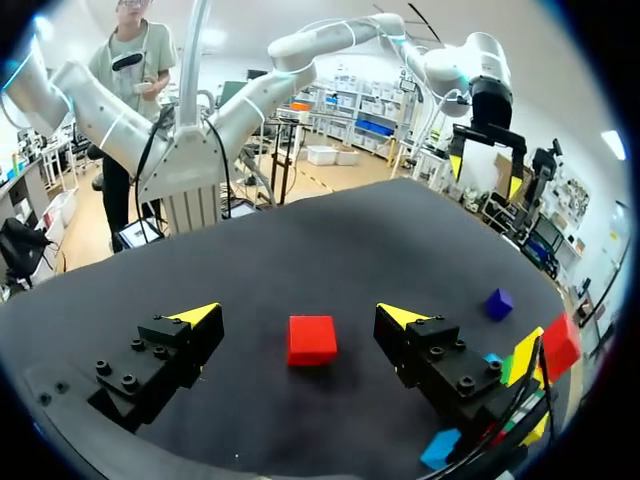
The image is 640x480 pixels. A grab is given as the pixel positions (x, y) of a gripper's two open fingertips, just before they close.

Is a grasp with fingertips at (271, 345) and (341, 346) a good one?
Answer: Yes

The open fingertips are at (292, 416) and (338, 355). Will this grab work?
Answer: No

